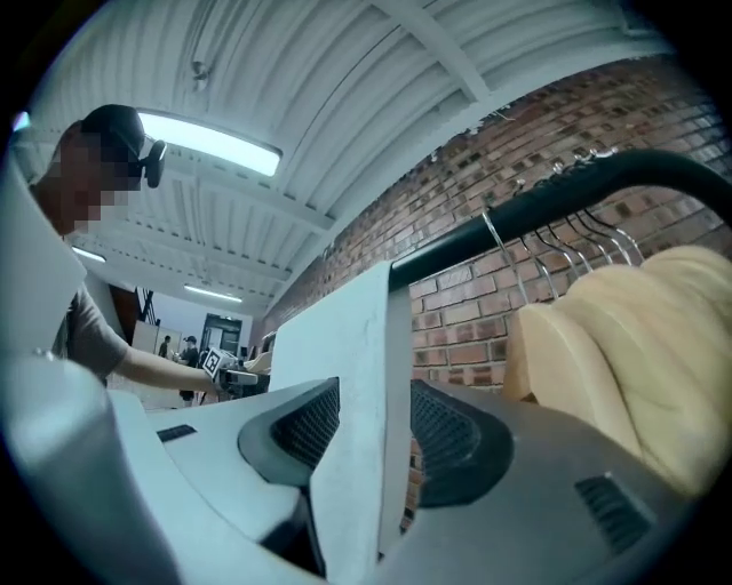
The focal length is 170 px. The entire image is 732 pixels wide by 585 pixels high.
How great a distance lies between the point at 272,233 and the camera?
1.969 m

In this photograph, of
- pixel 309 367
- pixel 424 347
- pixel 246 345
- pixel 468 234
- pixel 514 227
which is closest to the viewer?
pixel 514 227

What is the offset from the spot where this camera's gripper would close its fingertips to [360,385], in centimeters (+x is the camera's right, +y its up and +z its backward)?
(0.0, -2.6, -3.2)

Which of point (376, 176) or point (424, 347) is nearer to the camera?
point (424, 347)

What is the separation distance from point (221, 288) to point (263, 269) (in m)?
1.525

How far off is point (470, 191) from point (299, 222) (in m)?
1.558

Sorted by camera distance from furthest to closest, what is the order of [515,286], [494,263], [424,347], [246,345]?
[246,345]
[424,347]
[494,263]
[515,286]

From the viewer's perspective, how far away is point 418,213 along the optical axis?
0.735 meters

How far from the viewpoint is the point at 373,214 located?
1045 mm

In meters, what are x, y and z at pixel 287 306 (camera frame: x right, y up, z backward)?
(-1.092, -0.168, -2.188)

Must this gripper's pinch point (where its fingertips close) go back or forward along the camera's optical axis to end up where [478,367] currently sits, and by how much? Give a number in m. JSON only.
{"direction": "forward", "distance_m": 0.298}

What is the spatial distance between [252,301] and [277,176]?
3.117m

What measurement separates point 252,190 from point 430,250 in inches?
72.63

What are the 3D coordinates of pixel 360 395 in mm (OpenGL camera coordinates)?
(-7, -83, -130)

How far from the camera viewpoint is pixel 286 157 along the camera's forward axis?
1.121 meters

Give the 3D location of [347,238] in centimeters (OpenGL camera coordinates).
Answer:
(-16.6, 41.9, -125.2)

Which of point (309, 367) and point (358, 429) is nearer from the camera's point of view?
point (358, 429)

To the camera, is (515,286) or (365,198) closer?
(515,286)

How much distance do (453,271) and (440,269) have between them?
476mm

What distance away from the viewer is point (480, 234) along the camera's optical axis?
0.100 metres

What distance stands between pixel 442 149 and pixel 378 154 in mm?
651

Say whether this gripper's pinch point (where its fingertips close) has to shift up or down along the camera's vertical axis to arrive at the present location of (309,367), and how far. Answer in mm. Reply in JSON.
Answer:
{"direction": "down", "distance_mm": 35}

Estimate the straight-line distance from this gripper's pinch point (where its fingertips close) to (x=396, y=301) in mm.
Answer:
67

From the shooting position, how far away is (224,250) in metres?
2.208

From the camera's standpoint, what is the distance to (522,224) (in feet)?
0.266

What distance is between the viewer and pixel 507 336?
1.215ft

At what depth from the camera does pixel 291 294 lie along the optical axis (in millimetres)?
2190
